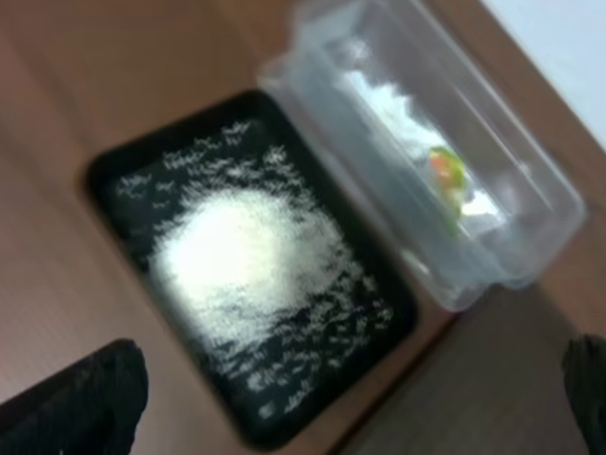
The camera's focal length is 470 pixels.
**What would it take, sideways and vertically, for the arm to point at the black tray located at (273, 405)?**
Move 6.5 centimetres left and 25.2 centimetres down to align with the black tray.

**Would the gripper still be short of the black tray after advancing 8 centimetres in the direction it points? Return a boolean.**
true

